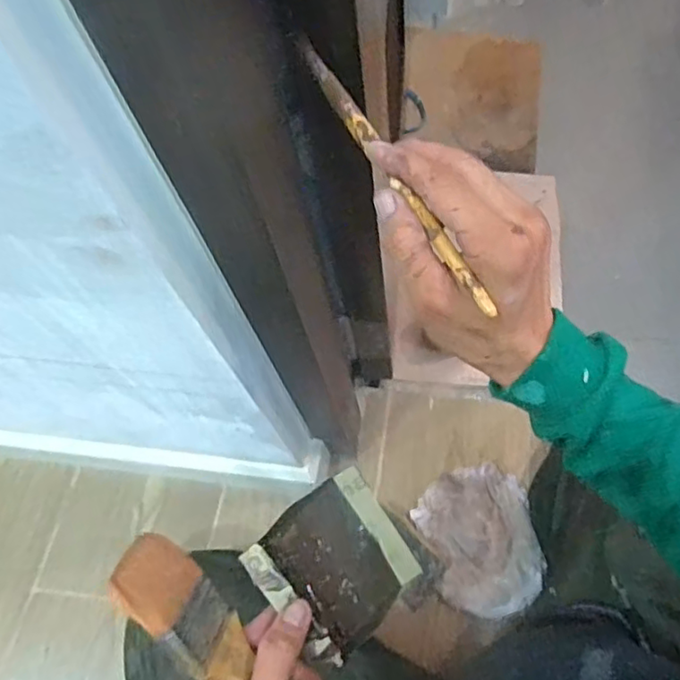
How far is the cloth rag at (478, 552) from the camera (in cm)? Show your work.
Edges: (453, 471), (511, 617)
Real span ~ 19.9 cm
Span in pixels = sqrt((511 - 453)**2 + (617 - 471)**2) = 157 px
Focal length ~ 620 px
Distance from the camera = focal length * real span / span in pixels = 620 * 19.9 / 157 = 78.6 cm
